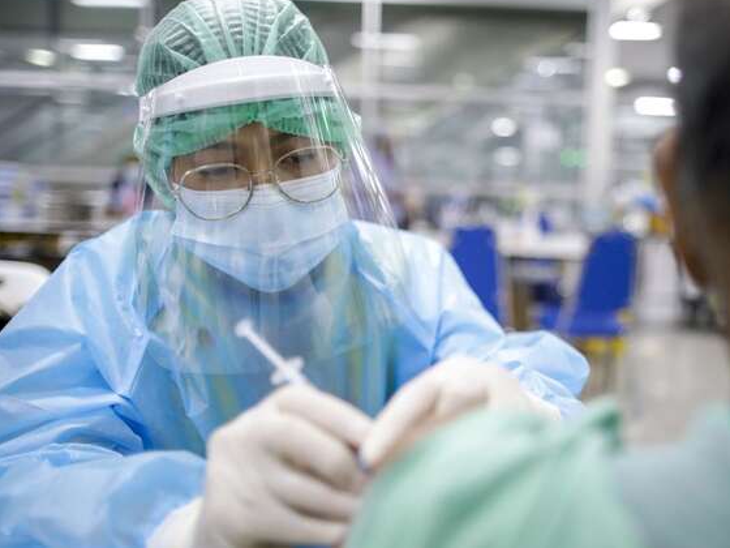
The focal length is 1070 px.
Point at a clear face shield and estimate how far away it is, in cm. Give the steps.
Position in the image: (265, 239)
Edge pixels: (233, 59), (278, 382)
Size in pixels = √((278 - 233)² + (382 - 59)²) = 326 px
Real size ≈ 27.2 cm
Depth = focal length · real size / size in pixels = 1070 · 27.2 / 326 = 89.3 cm
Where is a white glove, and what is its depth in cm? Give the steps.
Position in the image: (445, 403)
Edge pixels: (359, 453), (515, 380)
Size in pixels = √((515 - 359)² + (453 - 380)²) = 172 px
Real size ≈ 10.8 cm
Depth = focal length · real size / size in pixels = 1070 · 10.8 / 172 = 67.2 cm
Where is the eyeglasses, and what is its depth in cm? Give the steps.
Position in the image: (241, 182)
Edge pixels: (176, 197), (339, 165)
Size in pixels = √((339 - 176)² + (197 - 165)²) = 166 px
Real size ≈ 13.9 cm
Depth = focal length · real size / size in pixels = 1070 · 13.9 / 166 = 89.6 cm
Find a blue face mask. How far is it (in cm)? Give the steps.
Position in the image: (265, 231)
Edge pixels: (175, 236), (347, 221)
Size in pixels = √((347 - 175)² + (236 - 221)²) = 173 px
Real size ≈ 14.0 cm
Depth = focal length · real size / size in pixels = 1070 · 14.0 / 173 = 86.6 cm
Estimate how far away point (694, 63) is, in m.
0.58
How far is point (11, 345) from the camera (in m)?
1.00
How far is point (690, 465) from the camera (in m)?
0.57
